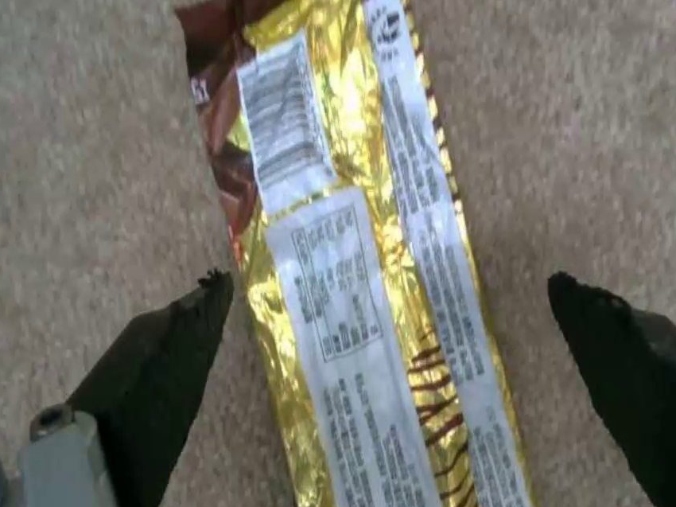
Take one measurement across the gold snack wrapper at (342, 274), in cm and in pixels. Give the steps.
Real size ≈ 7.5 cm
Edges: (247, 298), (469, 244)
Size in the image = √((469 − 247)² + (298 − 244)²) = 228 px
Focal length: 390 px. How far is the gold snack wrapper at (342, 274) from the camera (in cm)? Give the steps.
Depth = focal length × real size / size in the image = 390 × 7.5 / 228 = 12.8 cm
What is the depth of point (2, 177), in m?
0.136
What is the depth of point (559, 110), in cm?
13.4
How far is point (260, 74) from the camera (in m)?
0.133
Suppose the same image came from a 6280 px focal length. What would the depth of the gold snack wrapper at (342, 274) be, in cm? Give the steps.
Depth = focal length × real size / size in the image = 6280 × 7.5 / 228 = 206.6 cm
